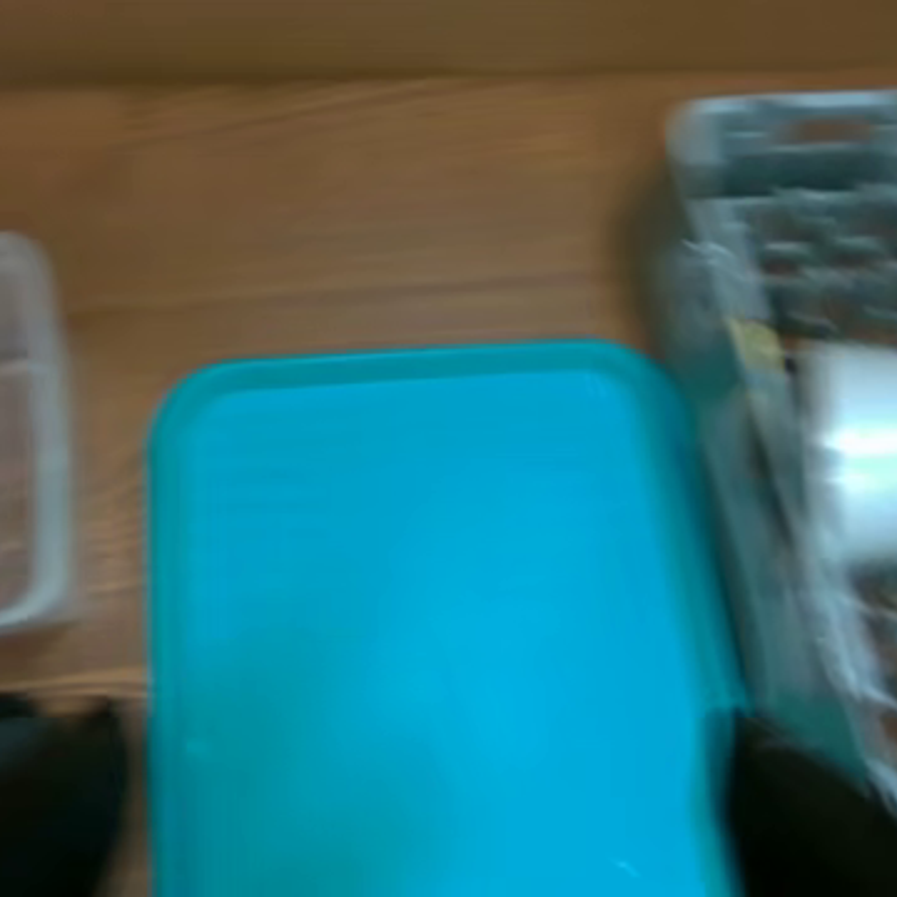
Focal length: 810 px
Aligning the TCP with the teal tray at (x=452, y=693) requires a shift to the right.
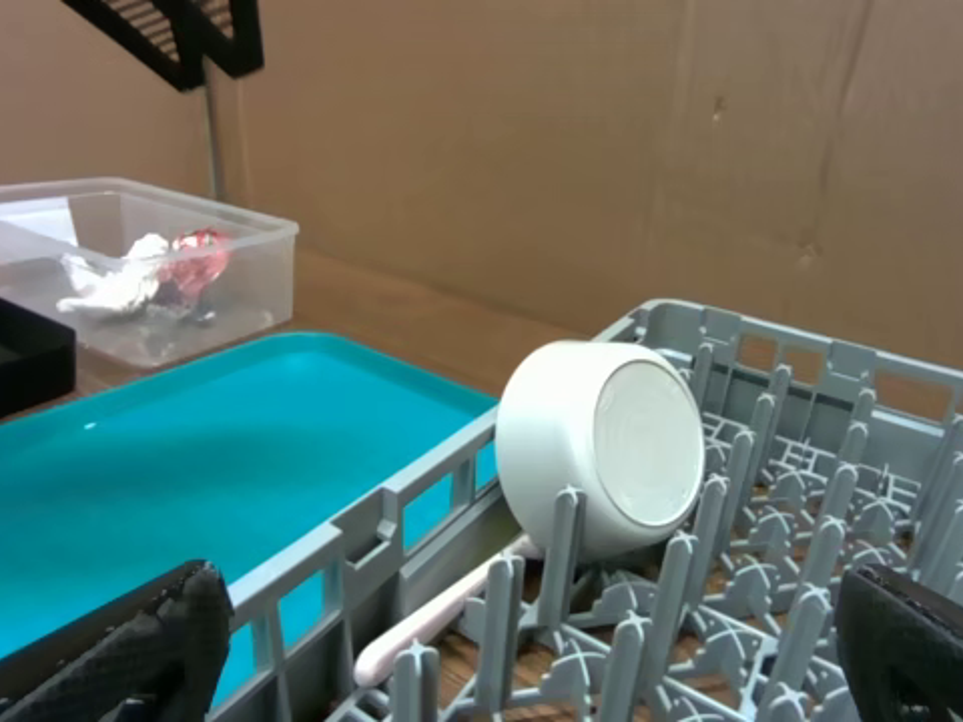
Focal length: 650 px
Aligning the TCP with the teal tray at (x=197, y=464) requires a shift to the left.
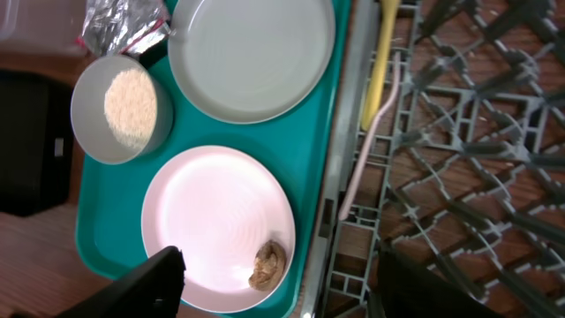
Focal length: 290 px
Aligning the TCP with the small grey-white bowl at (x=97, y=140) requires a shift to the left.
